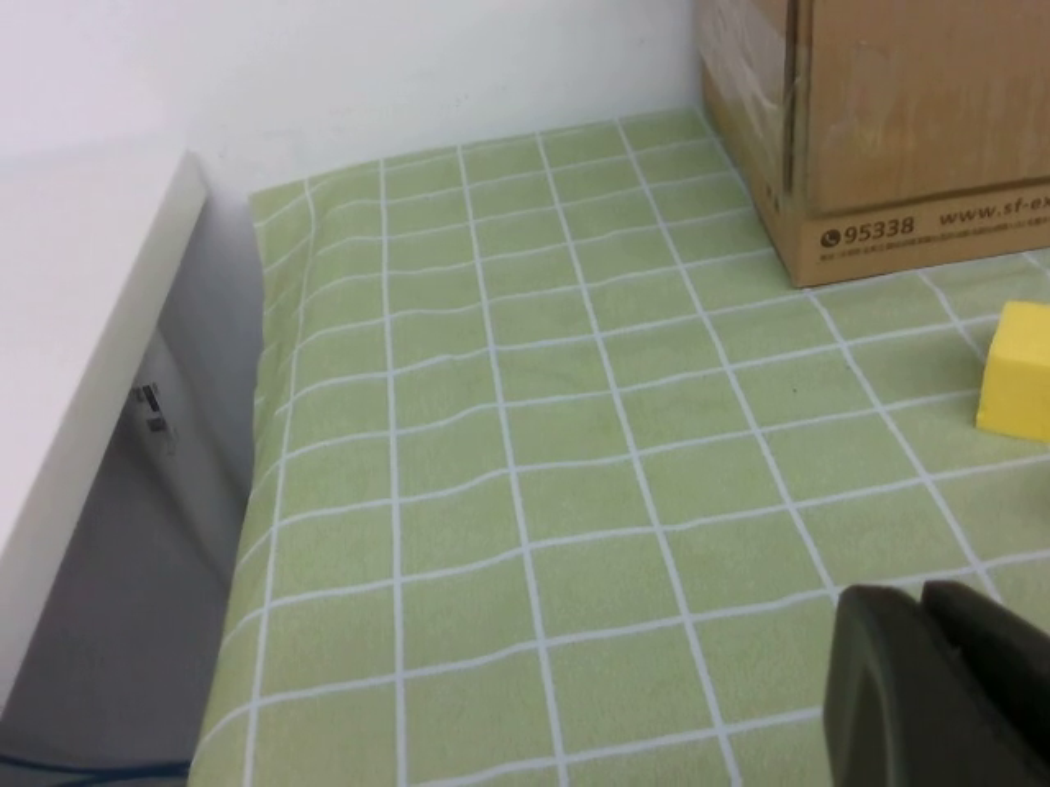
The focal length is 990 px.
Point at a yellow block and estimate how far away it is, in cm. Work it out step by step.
Location: (1014, 392)
Edge pixels: (1013, 302), (1013, 435)
Apparent size = 435 - 302 = 133 px
Actual size ≈ 4.8 cm
Distance from the camera = focal length * actual size / apparent size = 990 * 4.8 / 133 = 35.7 cm
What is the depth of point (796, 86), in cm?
38.5
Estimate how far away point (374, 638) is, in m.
0.33
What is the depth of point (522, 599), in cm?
33.7
